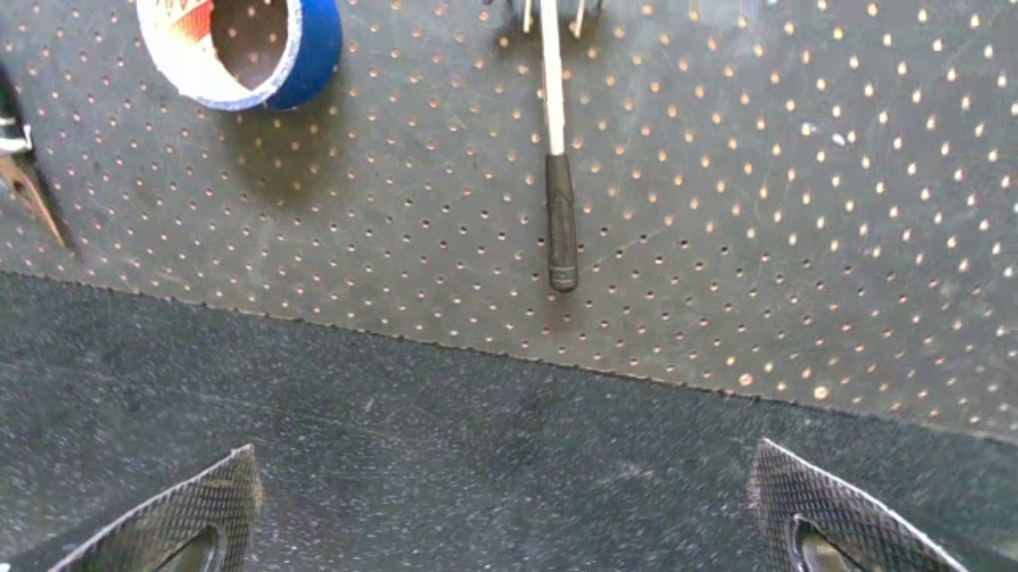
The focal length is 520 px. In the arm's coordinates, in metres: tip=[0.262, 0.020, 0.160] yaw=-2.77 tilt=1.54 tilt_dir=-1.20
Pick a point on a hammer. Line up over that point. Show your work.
Hammer: pixel (554, 143)
Spot straight below the gripper: below the picture
Gap right in the picture ≈ 0.023 m
Gap up in the picture ≈ 0.241 m
Picture right, in the arm's axes = (cos(yaw), sin(yaw)) = (cos(-2.77), sin(-2.77)) = (-0.932, -0.363)
Picture up, in the arm's axes = (-sin(yaw), cos(yaw)) = (0.363, -0.932)
Move = gap right · picture right + gap up · picture up = 0.023 · (-0.932, -0.363) + 0.241 · (0.363, -0.932) = (0.066, -0.233) m
Target = tip + move = (0.262, 0.020) + (0.066, -0.233) = (0.328, -0.213) m
Length of the move = √(0.066² + (-0.233)²) = 0.242 m
Lined up to begin with (within 0.02 m)? 0.242 ≥ 0.02, so no
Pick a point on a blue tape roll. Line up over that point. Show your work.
Blue tape roll: pixel (239, 38)
Spot straight below the gripper: below the picture
Gap right in the picture ≈ -0.174 m
Gap up in the picture ≈ 0.276 m
Picture right, in the arm's axes = (cos(yaw), sin(yaw)) = (cos(-2.77), sin(-2.77)) = (-0.932, -0.363)
Picture up, in the arm's axes = (-sin(yaw), cos(yaw)) = (0.363, -0.932)
Move = gap right · picture right + gap up · picture up = -0.174 · (-0.932, -0.363) + 0.276 · (0.363, -0.932) = (0.262, -0.194) m
Target = tip + move = (0.262, 0.020) + (0.262, -0.194) = (0.524, -0.174) m
Length of the move = √(0.262² + (-0.194)²) = 0.326 m
Lined up to begin with (within 0.02 m)? 0.326 ≥ 0.02, so no
